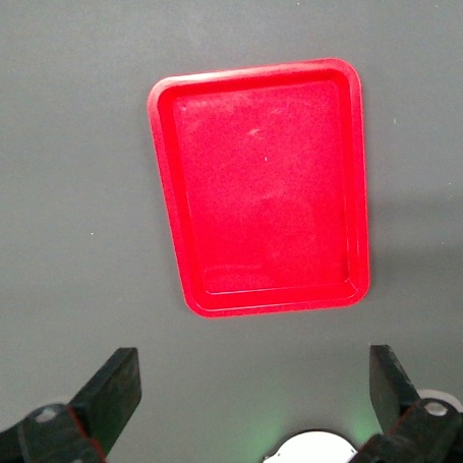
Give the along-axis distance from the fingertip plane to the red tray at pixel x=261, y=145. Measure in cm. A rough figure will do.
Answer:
38cm
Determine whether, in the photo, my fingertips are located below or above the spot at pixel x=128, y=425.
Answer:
above
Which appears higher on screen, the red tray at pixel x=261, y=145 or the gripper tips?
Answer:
the red tray at pixel x=261, y=145
